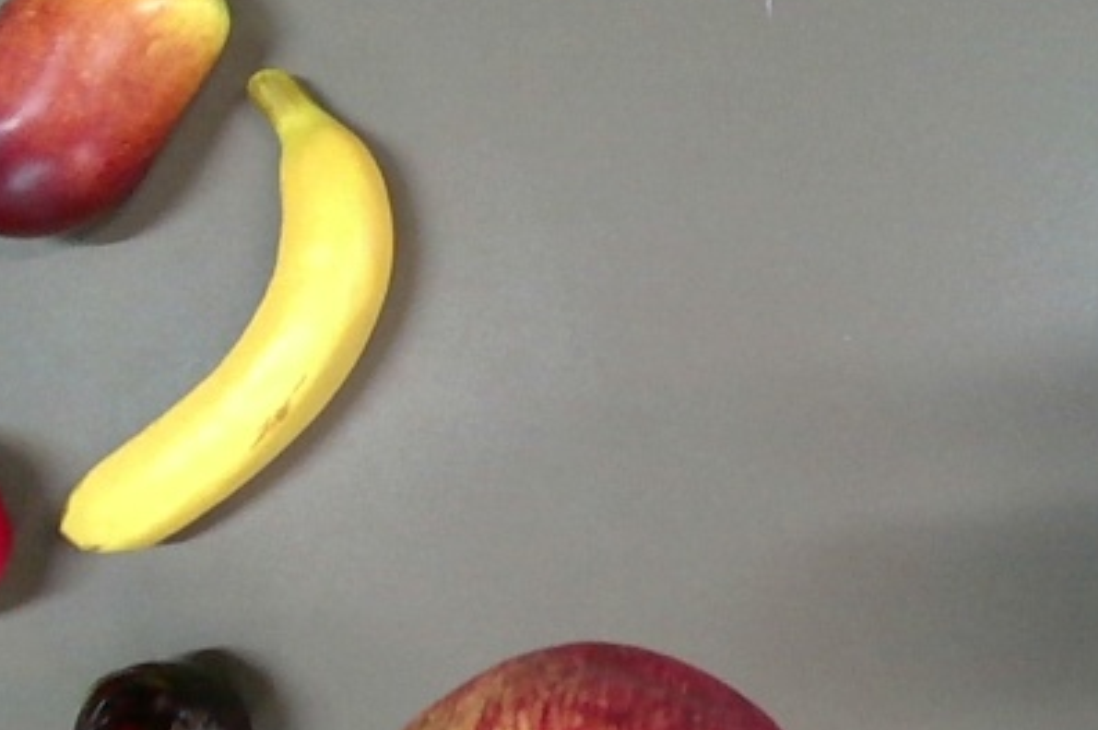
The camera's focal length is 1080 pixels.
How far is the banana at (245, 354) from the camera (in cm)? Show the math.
True span: about 16.6 cm
Edge pixels: (165, 541), (345, 125)
Apparent span = sqrt((345 - 165)^2 + (541 - 125)^2) = 453 px
Distance = focal length * true span / apparent span = 1080 * 16.6 / 453 = 39.6 cm
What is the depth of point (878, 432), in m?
0.403
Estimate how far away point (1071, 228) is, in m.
0.391
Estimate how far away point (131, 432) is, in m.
0.418
